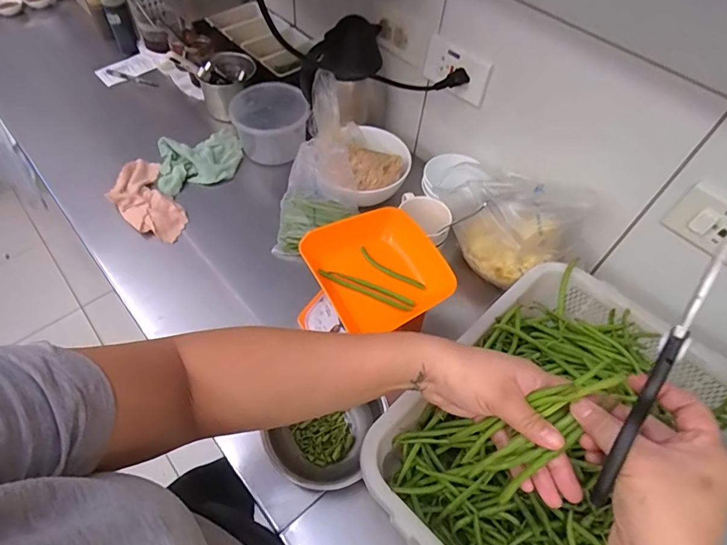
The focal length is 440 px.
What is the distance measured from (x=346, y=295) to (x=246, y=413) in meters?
0.224

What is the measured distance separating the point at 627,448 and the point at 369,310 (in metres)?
0.299

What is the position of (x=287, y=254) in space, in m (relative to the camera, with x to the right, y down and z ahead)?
(-0.128, -0.029, 0.734)

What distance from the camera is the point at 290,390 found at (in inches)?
13.59

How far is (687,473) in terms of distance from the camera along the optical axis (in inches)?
10.97

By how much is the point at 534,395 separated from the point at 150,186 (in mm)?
743

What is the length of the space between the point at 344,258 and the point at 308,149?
0.245 metres

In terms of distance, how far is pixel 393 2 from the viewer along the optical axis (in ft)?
2.422

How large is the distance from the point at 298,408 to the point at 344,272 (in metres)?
0.231

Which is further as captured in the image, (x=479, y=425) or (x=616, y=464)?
(x=479, y=425)

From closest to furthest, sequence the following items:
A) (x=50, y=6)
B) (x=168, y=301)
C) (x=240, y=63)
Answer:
1. (x=168, y=301)
2. (x=240, y=63)
3. (x=50, y=6)

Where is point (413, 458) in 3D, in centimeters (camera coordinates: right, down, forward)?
(5.5, 21.0, 49.5)

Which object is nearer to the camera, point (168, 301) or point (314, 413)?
point (314, 413)

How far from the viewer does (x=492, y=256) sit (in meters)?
0.675

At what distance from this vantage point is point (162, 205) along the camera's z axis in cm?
75.1

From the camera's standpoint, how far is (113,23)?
100.6cm

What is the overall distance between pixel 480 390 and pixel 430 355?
46mm

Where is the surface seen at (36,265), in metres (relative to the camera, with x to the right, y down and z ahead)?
(-1.288, -0.025, 1.676)

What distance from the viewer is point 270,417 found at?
358mm

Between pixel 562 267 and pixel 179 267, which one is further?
pixel 179 267

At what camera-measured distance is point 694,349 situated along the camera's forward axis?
1.826 feet

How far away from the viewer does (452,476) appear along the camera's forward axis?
469 millimetres

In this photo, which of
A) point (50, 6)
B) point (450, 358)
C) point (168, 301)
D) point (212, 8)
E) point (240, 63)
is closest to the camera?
point (450, 358)
